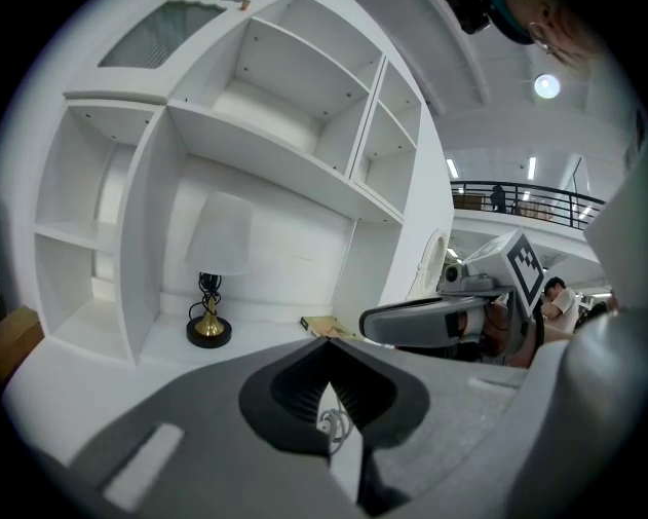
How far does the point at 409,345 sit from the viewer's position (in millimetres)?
101

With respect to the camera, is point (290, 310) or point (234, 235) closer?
point (234, 235)

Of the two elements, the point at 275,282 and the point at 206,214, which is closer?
the point at 206,214

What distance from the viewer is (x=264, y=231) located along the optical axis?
511 mm

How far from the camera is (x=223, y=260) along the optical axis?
0.982ft

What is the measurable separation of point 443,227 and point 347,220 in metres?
1.447

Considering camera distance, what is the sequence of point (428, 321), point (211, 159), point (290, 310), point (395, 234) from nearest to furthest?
point (428, 321) < point (211, 159) < point (395, 234) < point (290, 310)

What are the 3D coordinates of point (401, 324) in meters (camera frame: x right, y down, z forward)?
(0.057, 0.048, 0.103)

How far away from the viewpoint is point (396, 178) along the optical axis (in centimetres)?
54.8

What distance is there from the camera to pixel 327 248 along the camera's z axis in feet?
2.195

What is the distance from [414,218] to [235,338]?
1.218 m

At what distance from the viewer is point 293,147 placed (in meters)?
0.263

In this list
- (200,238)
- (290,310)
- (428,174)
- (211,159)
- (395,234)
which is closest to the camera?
(200,238)

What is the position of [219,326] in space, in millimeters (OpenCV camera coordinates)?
(-300, 191, 376)

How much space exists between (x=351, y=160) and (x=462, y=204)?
4445mm

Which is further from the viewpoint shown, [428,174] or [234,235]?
[428,174]

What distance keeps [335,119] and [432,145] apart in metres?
1.241

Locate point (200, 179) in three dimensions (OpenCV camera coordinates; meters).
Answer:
(-0.368, -0.240, 0.363)

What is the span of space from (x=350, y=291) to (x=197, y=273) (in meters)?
0.585

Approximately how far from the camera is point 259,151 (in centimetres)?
28.5

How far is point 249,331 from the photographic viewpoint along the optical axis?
0.456 meters

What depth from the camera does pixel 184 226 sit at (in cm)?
36.9

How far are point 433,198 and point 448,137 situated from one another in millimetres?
4621
